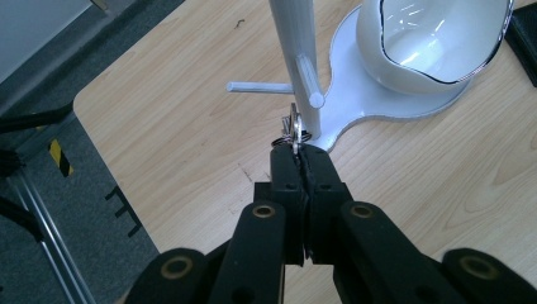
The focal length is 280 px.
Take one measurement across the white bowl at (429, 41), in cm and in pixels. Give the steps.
Physical size ≈ 12.6 cm
Opposite edges: (359, 46), (498, 46)
Apparent size = 498 − 359 = 139 px
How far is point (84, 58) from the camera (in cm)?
120.6
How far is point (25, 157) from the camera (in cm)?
123.2
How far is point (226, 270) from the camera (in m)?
0.054
